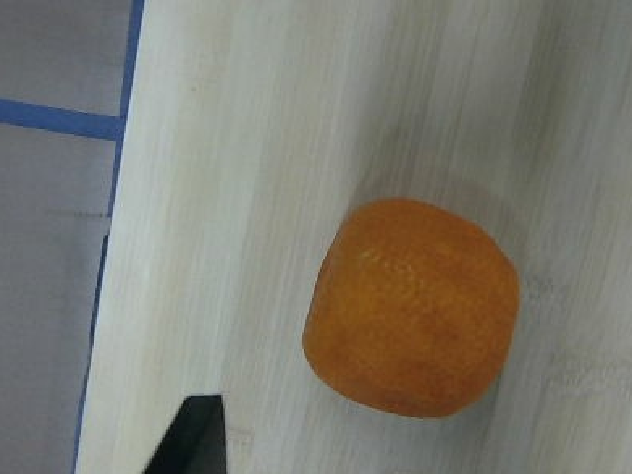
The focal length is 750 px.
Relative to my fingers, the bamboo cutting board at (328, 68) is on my left.
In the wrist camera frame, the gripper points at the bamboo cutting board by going up.
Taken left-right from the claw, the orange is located 6 millimeters to the left.
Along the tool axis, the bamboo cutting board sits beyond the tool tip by 99 millimeters.
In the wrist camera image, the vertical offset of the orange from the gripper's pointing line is 5 millimeters up.
